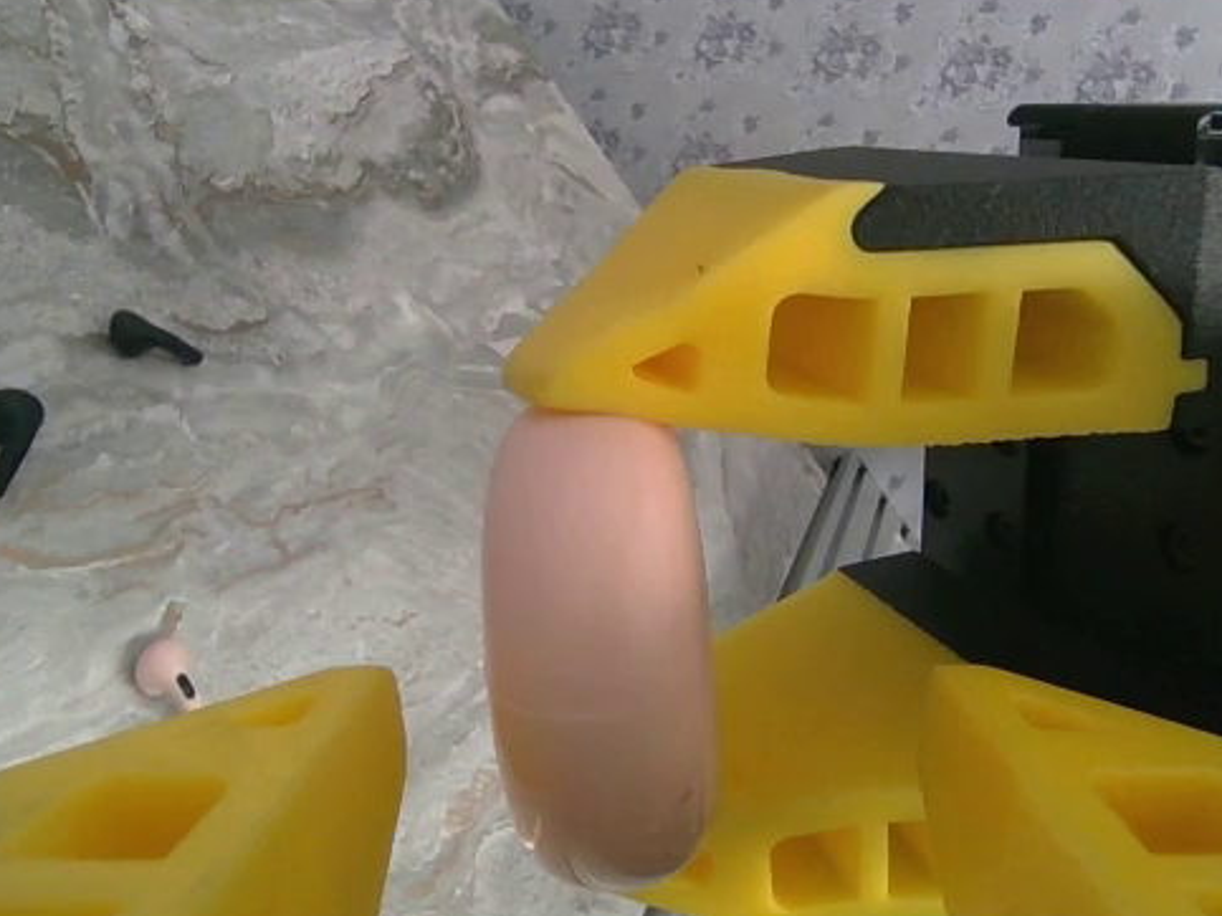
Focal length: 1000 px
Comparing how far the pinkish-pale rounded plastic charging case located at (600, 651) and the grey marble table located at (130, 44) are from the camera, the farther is the grey marble table.
